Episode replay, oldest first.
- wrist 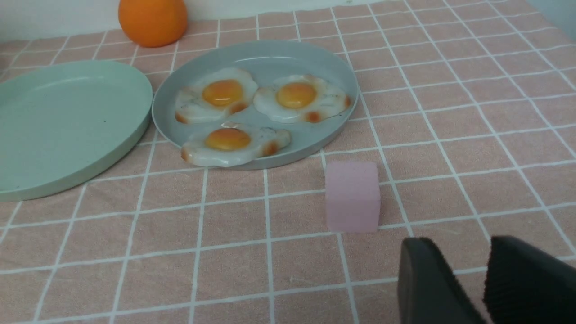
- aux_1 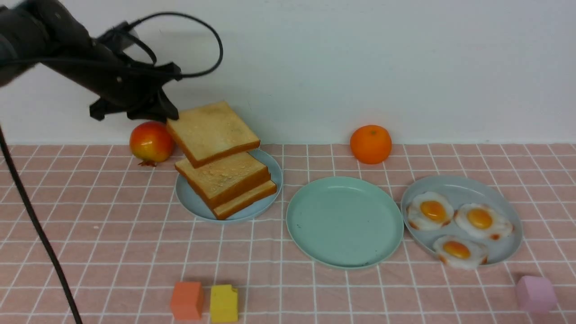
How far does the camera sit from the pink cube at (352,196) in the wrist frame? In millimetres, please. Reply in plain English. The camera sees the pink cube at (352,196) in the wrist frame at a depth of 250 mm.
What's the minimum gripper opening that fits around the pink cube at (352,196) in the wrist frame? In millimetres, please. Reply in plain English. A gripper closing on the pink cube at (352,196) in the wrist frame needs an opening of about 33 mm.
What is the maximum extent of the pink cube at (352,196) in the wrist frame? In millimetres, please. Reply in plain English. The longest visible dimension of the pink cube at (352,196) in the wrist frame is 47 mm.
